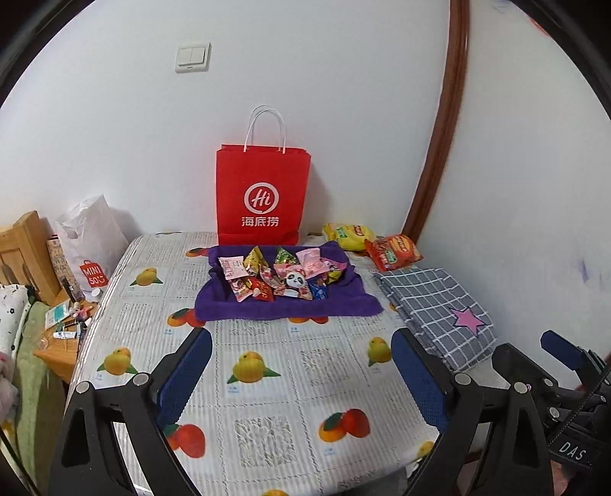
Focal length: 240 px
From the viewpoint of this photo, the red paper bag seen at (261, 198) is 551 mm away.
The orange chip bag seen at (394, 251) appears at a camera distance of 657 mm.
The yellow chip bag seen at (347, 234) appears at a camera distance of 696 mm.
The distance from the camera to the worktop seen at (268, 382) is 334 mm.
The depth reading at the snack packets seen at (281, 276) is 506 mm.
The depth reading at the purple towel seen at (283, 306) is 444 mm.
